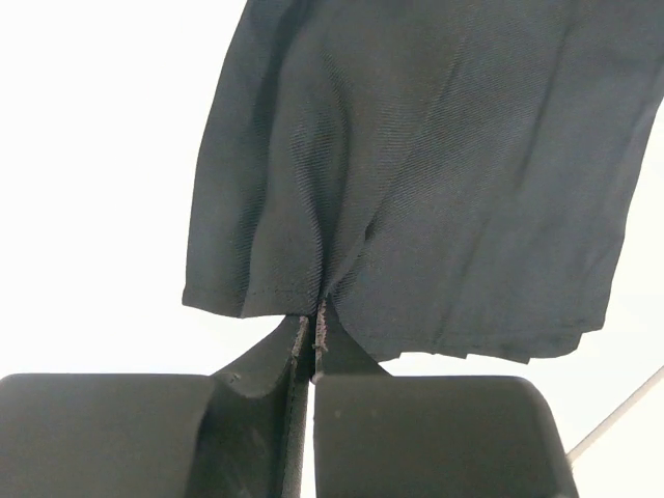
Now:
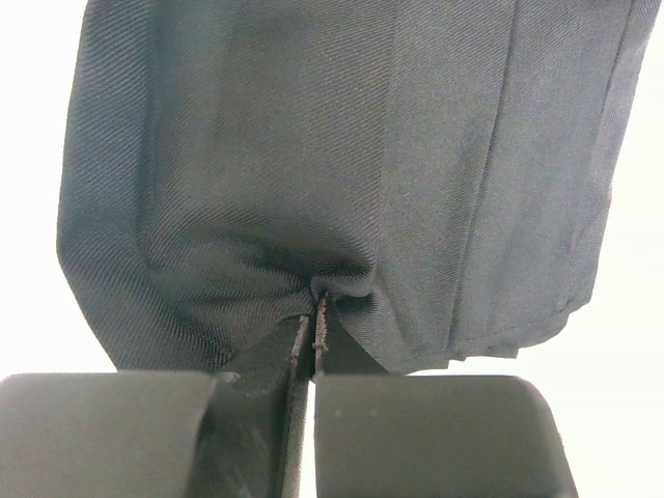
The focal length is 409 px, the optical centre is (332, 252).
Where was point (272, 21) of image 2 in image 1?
[302, 87]
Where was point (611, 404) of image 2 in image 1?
[636, 413]
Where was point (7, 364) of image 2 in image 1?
[110, 337]
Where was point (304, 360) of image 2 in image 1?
on the gripper
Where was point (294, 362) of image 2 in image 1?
on the gripper
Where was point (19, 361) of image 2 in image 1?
[118, 335]
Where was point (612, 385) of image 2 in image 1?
[635, 394]
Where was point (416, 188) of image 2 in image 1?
[417, 203]
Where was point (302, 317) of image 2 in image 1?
on the gripper
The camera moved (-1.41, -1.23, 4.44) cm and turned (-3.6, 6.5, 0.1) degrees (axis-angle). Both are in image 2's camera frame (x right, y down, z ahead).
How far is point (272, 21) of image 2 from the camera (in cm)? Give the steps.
In image 1: (302, 87)
Lens distortion: small
Corrected for the turn = (302, 87) rotated by (3.6, -6.5, -0.1) degrees = (253, 54)
Shift in y = 54 − 21 = 33 px
Pixels from centre = 54 − 252 = -198 px
Depth = (focal length × move down − pixels from centre × move ahead) / shift = (409 × (-1.23) − (-198) × 4.44) / 33 = (-503.07 − (-879.12)) / 33 = 376.05 / 33 = 11.4 cm
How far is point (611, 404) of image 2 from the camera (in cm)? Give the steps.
In image 1: (636, 413)
Lens distortion: small
Corrected for the turn = (636, 413) rotated by (3.6, -6.5, -0.1) degrees = (564, 373)
Shift in x = 564 − 611 = -47 px
Pixels from centre = 564 − 332 = 232 px
Depth = (focal length × move right − pixels from centre × move ahead) / shift = (409 × (-1.41) − 232 × 4.44) / (-47) = (-576.69 − 1030.08) / (-47) = -1606.77 / (-47) = 34.2 cm
